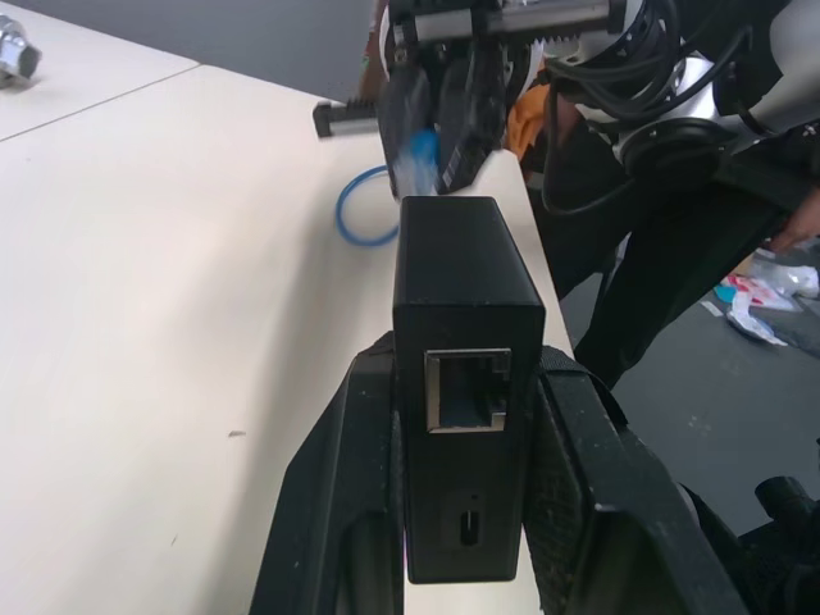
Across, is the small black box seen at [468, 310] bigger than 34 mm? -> No.
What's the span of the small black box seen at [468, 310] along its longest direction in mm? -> 71
